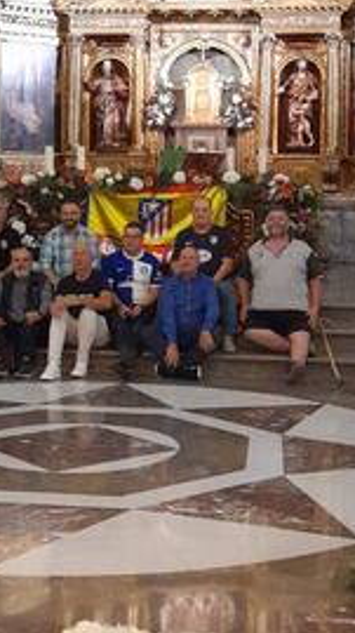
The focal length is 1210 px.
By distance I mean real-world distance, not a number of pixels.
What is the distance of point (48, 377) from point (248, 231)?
3.07 meters

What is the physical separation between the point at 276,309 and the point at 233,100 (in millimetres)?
9073

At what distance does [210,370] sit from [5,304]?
66.8 inches

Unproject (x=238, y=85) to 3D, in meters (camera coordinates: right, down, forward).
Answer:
(0.93, -3.49, 18.15)

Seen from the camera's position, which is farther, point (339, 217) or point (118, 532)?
point (339, 217)

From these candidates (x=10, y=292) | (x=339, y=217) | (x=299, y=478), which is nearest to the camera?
(x=299, y=478)

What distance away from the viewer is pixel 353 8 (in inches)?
702

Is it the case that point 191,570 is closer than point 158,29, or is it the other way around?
point 191,570

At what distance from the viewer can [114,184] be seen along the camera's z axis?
1151cm

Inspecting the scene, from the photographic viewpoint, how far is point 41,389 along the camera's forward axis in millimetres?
8860

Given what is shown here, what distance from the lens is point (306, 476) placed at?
21.2ft

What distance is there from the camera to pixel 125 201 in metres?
11.4

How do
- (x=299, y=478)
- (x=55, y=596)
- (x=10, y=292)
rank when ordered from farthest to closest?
(x=10, y=292)
(x=299, y=478)
(x=55, y=596)

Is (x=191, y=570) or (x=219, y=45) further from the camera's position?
(x=219, y=45)

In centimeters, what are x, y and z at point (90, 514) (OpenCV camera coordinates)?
(-40, 91, 569)

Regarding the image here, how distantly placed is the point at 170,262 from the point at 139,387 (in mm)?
1708

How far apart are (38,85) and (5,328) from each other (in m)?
9.57

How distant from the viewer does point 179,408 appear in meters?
8.28

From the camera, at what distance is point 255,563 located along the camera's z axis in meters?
5.02

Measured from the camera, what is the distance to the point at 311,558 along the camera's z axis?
5097 millimetres

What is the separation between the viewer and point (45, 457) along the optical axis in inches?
266

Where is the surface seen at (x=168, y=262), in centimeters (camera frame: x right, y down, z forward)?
(-8, -48, 1062)

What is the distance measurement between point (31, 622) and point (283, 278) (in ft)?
18.3
